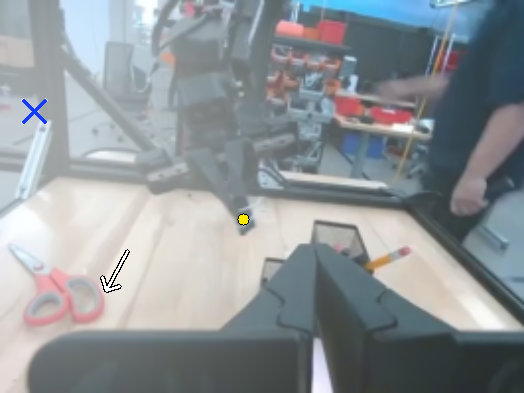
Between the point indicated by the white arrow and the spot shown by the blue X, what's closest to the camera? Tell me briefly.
the point indicated by the white arrow

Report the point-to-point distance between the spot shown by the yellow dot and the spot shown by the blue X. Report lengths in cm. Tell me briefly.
Just about 430.8 centimeters.

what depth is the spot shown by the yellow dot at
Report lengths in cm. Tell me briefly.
It's about 35.7 centimeters away.

